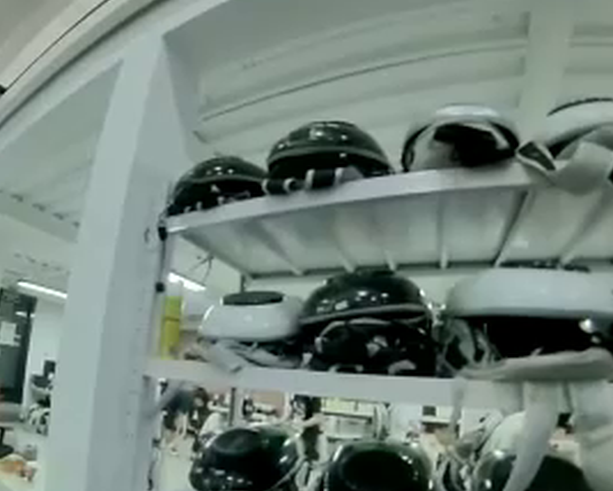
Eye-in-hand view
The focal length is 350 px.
Tell me the distance from the viewpoint to the point at (40, 28). -> 3.20 m
Which of the point at (233, 108) and the point at (283, 26) is at the greater distance from the camera? -> the point at (233, 108)
Need the farther of the point at (214, 485) and the point at (60, 219) from the camera. -> the point at (60, 219)
Measure the point at (200, 180) to the point at (283, 26), straight line. -> 0.72 m
Which one is closer to the lens, the point at (343, 320) or the point at (200, 180), in this image? -> the point at (343, 320)
Next, the distance between the point at (40, 28) and the point at (233, 108). -> 3.51 m
